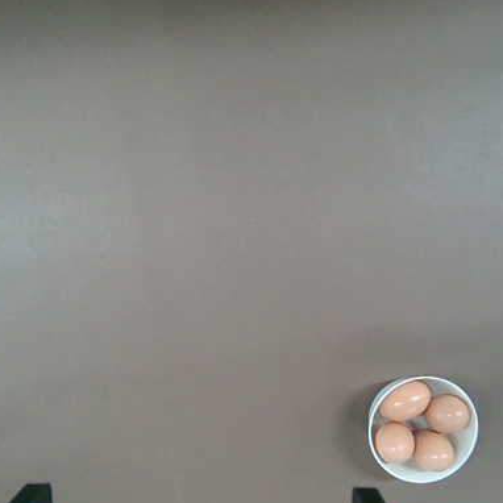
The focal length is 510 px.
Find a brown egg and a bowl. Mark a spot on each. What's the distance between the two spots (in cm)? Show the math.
Brown egg: at (408, 402), depth ≈ 54.0 cm
Bowl: at (464, 441), depth ≈ 54.3 cm
Gap across the image ≈ 7.4 cm
Depth gap = 54.3 - 54.0 = 0.3 cm
Distance = sqrt(gap across the image^2 + depth gap^2) = sqrt(7.4^2 + 0.3^2) = 7.4 cm
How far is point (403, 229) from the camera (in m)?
0.560
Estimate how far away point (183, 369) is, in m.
0.579
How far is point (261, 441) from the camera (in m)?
0.588
